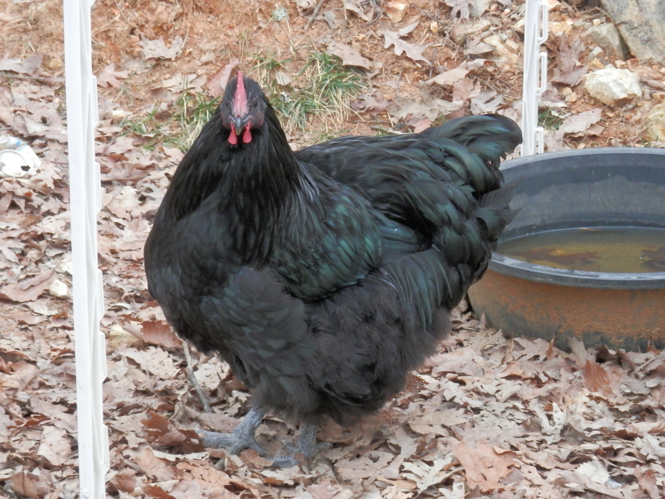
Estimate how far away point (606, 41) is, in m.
5.36
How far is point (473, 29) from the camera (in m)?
5.38
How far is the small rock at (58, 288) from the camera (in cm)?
433.3
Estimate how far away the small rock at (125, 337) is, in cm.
435.1
